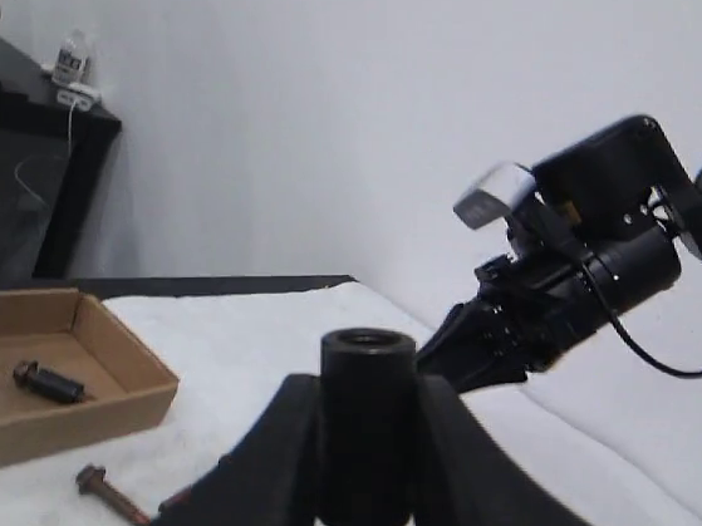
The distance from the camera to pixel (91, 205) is 1490 mm.
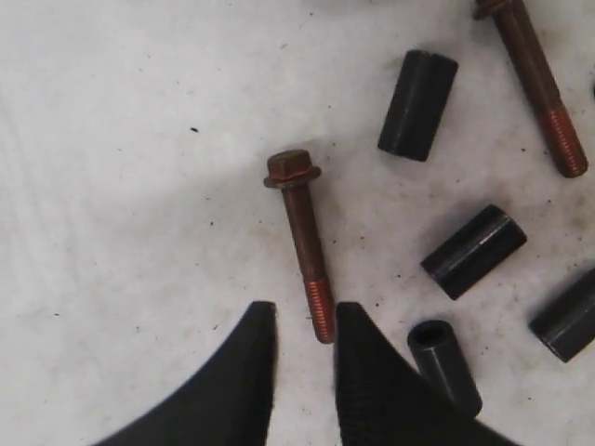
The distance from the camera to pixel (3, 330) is 180 mm.
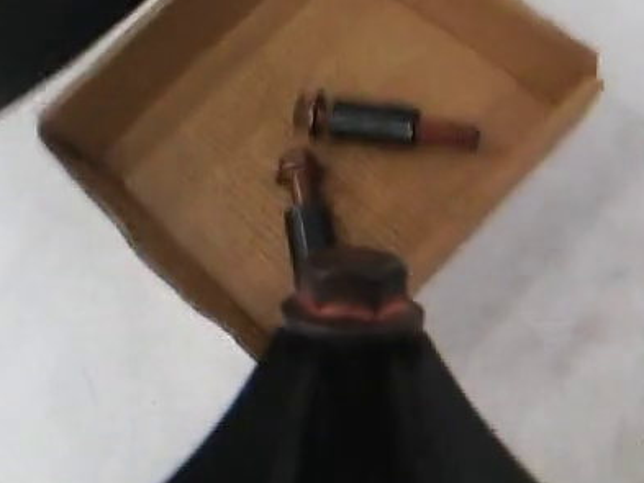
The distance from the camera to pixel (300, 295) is 116 mm.
